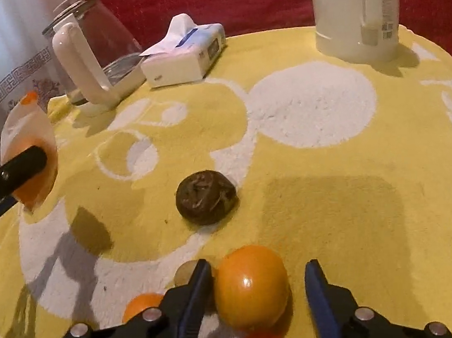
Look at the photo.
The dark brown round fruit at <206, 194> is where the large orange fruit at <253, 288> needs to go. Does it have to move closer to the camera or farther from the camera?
farther
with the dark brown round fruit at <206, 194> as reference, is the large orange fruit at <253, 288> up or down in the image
down
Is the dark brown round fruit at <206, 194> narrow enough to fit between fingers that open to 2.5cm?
no
